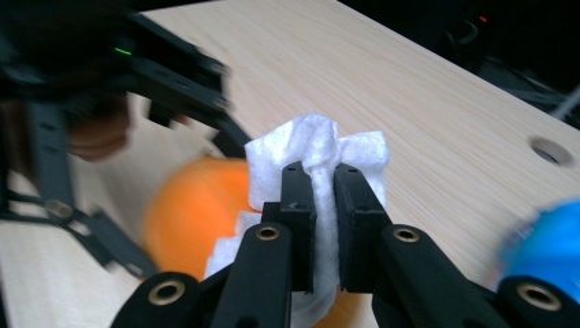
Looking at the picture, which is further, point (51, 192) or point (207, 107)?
point (207, 107)

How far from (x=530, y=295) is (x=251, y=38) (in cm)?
47.7

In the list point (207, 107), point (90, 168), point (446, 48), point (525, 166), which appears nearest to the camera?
point (207, 107)

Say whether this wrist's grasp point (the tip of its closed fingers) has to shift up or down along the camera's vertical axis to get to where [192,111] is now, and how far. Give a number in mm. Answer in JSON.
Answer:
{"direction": "up", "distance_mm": 34}

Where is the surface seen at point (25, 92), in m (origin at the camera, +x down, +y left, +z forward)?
(-0.029, 0.106, 0.118)

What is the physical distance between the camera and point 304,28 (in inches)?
20.29

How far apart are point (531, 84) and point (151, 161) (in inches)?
89.84

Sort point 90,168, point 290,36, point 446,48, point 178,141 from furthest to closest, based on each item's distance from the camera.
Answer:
1. point 446,48
2. point 290,36
3. point 178,141
4. point 90,168

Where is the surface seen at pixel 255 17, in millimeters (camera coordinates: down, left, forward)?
(-258, 61, 520)

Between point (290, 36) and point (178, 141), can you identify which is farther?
point (290, 36)

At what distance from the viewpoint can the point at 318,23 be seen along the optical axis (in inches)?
21.03

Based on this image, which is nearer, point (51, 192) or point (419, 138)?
point (51, 192)

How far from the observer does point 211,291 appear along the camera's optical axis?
6.1cm

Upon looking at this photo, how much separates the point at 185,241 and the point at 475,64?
5.877 ft

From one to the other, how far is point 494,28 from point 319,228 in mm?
1803

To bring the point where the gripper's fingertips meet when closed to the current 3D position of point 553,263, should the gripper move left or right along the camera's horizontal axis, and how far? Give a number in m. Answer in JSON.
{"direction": "right", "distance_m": 0.155}

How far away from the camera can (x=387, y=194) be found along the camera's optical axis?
28.5 cm

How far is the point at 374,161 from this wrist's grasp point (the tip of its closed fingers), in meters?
0.03

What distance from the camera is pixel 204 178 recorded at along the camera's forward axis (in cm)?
11.8

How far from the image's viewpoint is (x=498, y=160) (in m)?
0.34

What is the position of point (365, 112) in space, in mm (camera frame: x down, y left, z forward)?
(-64, -95, 370)

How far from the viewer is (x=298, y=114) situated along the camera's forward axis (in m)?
0.35

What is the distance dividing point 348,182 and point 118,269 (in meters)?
0.20

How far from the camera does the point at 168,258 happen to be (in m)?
0.11

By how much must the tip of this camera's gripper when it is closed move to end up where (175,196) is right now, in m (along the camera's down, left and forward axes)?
(0.006, 0.053, 0.002)

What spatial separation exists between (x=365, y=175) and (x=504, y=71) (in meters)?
2.23

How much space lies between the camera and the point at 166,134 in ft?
1.00
